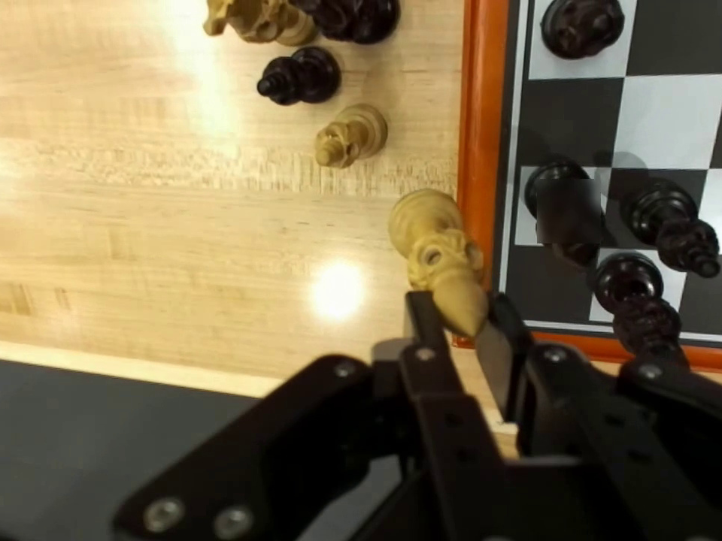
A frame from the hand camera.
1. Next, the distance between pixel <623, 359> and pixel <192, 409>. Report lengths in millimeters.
Approx. 1689 mm.
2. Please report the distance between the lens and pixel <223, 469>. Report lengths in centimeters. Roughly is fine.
Approx. 9 cm.
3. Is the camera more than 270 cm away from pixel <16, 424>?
No.
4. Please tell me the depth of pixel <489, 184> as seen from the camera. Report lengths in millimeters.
Approx. 274 mm.
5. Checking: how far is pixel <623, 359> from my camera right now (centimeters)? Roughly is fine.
Approx. 30 cm.
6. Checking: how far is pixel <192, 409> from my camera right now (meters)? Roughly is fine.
Approx. 1.78 m.
